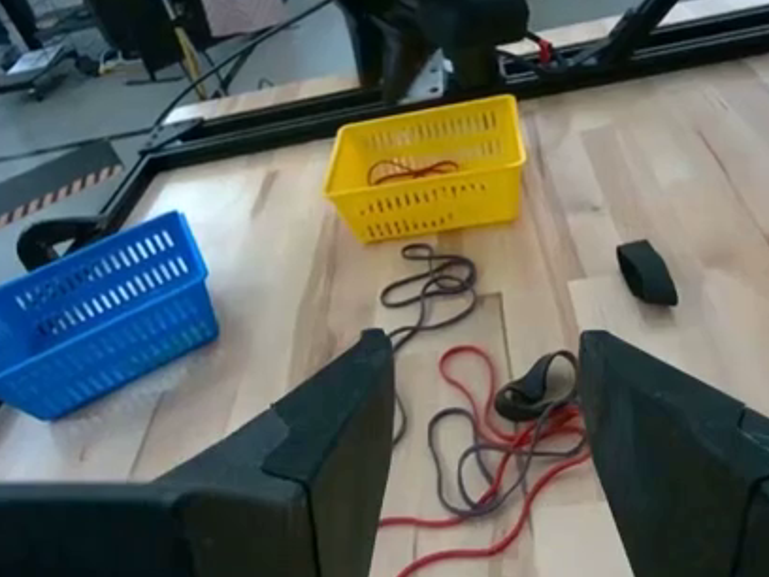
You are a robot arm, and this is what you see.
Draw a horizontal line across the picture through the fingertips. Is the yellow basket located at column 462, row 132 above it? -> Yes.
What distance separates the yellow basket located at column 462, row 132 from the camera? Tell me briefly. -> Approximately 0.532 m.
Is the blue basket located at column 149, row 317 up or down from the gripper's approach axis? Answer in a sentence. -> Shift down.
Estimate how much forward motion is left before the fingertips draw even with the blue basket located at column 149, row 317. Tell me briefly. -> 0.256 m in the pointing direction.
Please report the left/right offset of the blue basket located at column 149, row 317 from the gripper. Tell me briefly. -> 0.194 m left, approximately.
